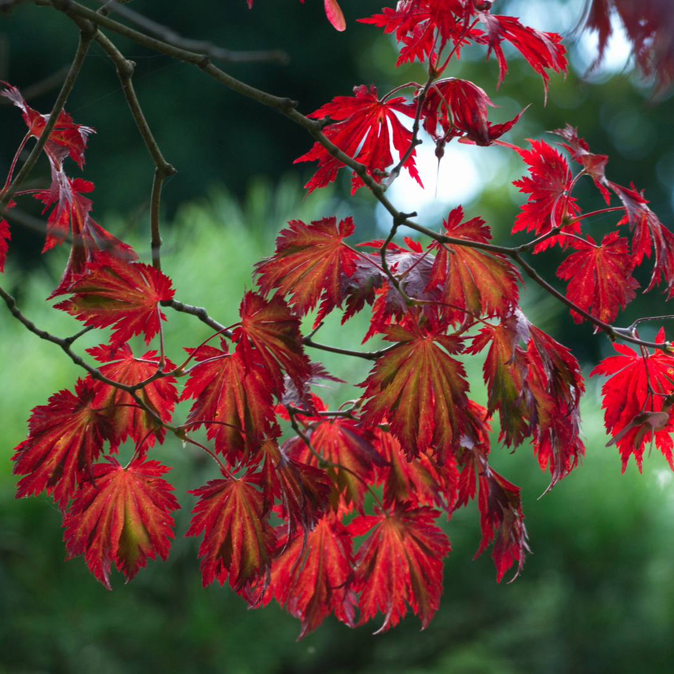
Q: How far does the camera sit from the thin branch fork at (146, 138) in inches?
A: 27.0 in
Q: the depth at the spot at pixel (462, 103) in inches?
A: 26.4 in
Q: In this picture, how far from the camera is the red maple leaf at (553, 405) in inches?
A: 24.5 in
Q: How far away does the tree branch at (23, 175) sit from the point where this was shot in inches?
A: 24.9 in
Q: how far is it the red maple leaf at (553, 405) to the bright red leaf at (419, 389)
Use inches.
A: 3.2 in
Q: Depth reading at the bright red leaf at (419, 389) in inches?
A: 24.1 in
